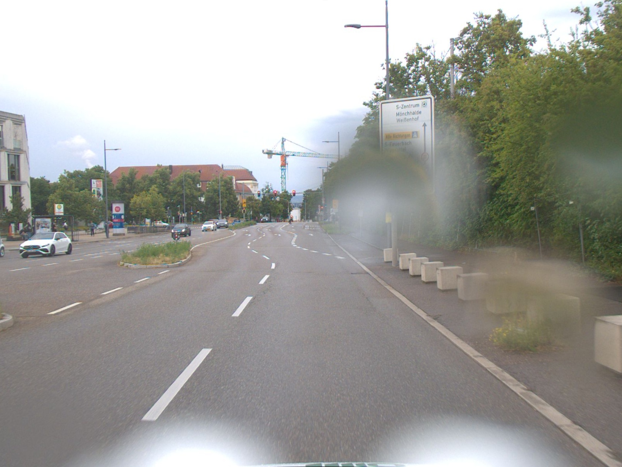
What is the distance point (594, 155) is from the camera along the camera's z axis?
1500 centimetres

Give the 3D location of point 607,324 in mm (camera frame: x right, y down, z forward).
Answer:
(3476, 1017, 7316)

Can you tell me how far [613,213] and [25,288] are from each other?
15245 mm

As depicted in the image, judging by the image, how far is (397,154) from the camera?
2165 centimetres

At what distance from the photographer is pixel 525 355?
713 cm

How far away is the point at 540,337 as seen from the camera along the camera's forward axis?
7.49 meters

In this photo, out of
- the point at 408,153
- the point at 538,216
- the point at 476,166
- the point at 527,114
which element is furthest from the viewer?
the point at 476,166

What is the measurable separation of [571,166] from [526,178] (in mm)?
1555

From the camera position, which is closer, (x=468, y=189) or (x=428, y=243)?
(x=468, y=189)

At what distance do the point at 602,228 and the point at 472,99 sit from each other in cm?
1404

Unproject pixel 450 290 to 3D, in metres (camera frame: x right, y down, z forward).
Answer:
(3.02, 1.17, 13.53)

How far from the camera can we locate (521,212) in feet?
66.8

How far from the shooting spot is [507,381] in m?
6.21

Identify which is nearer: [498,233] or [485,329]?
[485,329]

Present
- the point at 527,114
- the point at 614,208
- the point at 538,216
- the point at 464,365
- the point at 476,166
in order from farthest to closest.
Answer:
the point at 476,166
the point at 538,216
the point at 527,114
the point at 614,208
the point at 464,365

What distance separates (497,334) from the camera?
8.25m

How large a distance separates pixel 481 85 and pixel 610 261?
31.1 ft

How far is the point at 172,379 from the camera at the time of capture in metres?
6.26

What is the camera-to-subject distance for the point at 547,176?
1697 centimetres

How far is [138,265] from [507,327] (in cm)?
1724

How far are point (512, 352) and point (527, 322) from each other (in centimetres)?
64

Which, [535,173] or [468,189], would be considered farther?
[468,189]

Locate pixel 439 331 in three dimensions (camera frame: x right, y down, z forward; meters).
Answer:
(1.85, 1.36, 9.07)
